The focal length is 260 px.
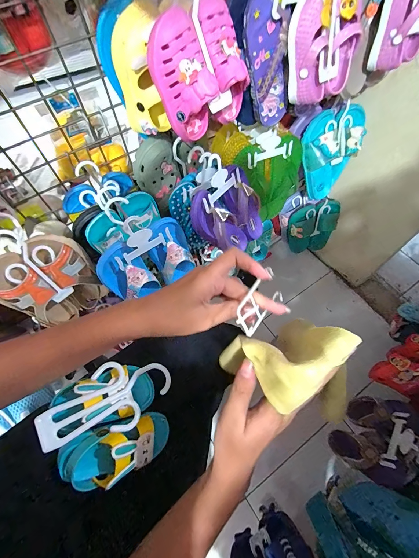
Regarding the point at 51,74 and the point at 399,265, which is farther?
the point at 399,265

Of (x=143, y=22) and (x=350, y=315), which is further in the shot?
(x=350, y=315)

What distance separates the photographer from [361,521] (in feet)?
1.173

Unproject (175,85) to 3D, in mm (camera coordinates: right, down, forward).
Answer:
(-44, -252, 337)

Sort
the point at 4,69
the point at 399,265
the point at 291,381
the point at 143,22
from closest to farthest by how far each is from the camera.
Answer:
the point at 291,381 → the point at 143,22 → the point at 4,69 → the point at 399,265

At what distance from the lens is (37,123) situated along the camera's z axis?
52.1 centimetres

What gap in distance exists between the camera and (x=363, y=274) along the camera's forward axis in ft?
3.275

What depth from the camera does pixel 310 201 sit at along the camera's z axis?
90.4cm

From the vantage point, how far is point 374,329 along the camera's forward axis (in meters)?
0.983

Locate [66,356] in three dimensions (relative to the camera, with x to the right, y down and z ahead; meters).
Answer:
(-0.143, 0.078, 0.261)

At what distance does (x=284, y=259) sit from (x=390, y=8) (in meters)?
0.850

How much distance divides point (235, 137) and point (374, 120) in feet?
1.348

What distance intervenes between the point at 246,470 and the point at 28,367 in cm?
23.2

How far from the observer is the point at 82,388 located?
1.075ft

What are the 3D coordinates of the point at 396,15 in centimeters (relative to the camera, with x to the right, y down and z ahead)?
(29.8, -42.1, 41.4)

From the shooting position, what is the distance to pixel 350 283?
1065 mm

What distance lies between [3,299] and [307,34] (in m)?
0.634

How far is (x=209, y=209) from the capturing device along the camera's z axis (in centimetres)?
49.9

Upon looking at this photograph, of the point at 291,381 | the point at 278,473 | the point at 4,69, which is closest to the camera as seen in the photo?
the point at 291,381

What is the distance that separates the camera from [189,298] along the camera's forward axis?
0.243m

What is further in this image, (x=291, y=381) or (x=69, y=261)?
(x=69, y=261)

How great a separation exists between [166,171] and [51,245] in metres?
0.276

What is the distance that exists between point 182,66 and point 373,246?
85.0cm
